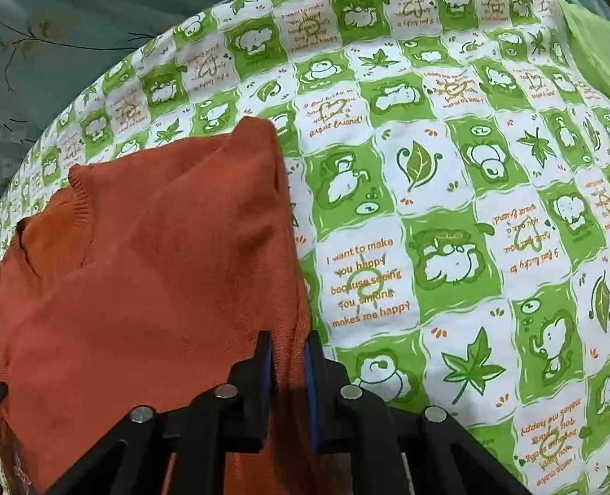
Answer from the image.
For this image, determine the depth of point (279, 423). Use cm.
9.0cm
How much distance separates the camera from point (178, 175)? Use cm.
14.3cm
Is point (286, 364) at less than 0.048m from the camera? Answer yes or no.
No
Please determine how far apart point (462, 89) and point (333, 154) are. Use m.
0.095m
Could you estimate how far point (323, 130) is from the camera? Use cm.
14.1cm
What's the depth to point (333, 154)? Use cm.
13.5cm
